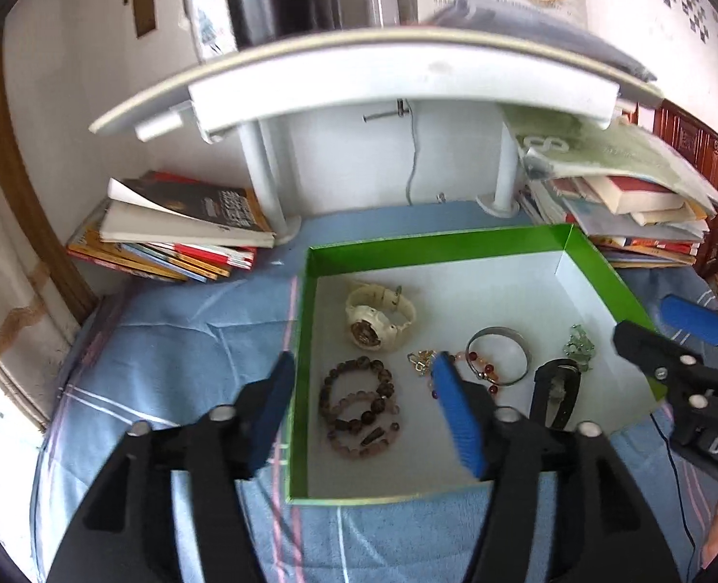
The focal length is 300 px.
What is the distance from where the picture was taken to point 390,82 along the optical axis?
4.31 inches

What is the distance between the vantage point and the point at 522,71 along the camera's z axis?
100 millimetres

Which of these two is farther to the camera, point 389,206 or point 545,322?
point 389,206

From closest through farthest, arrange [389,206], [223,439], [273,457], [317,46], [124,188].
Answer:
[223,439]
[317,46]
[273,457]
[124,188]
[389,206]

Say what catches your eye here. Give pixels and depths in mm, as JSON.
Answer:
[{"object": "white shelf", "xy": [401, 79], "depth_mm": 109}, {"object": "blue striped cloth", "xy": [180, 342], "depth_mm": 283}, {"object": "white wall", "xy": [344, 168], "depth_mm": 423}]

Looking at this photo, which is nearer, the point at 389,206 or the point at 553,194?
the point at 553,194

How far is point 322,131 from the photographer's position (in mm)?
378

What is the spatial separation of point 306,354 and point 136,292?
1.080 ft

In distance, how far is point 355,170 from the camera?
426 millimetres

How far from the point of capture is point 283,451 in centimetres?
19.9

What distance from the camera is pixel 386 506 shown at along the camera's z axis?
0.540 ft

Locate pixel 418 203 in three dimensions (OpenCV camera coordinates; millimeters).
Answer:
(99, -147, 475)

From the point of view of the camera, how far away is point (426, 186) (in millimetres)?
453

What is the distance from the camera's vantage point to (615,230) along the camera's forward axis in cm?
22.0

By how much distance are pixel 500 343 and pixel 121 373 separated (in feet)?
1.346

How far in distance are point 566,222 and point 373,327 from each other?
251mm

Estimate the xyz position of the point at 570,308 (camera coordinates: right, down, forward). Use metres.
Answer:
(0.223, 0.020, 0.256)

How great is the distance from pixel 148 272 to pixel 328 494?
0.356 metres
